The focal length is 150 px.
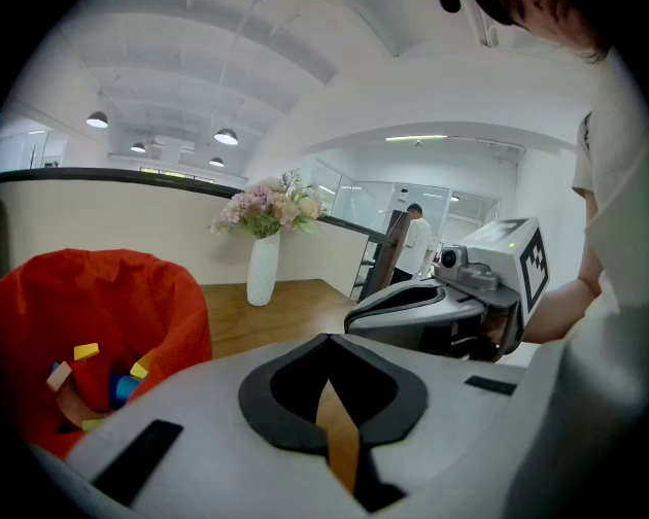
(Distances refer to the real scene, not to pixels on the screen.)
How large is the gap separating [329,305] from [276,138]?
13.736 ft

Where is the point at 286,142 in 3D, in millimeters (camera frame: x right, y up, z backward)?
(-796, 2452, -2759)

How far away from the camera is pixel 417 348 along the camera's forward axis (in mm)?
95

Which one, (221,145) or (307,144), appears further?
(221,145)

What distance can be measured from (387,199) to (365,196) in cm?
62.2

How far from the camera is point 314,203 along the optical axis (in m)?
0.313

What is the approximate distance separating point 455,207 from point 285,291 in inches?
140.94

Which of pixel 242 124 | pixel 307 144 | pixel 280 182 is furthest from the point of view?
pixel 242 124

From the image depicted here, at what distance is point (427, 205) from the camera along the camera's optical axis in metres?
2.607

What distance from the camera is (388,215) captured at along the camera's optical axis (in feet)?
10.519

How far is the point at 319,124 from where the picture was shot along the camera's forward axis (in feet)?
6.652

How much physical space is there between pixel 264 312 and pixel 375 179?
3761 mm

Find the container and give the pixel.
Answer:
(110,300)

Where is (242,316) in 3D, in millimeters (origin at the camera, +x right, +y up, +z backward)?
(-191, -134, -329)

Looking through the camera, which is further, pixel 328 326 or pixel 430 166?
pixel 430 166

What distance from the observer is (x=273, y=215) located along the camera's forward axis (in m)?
0.284

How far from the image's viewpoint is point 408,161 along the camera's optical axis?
2.609m

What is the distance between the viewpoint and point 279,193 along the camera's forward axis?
0.298 meters
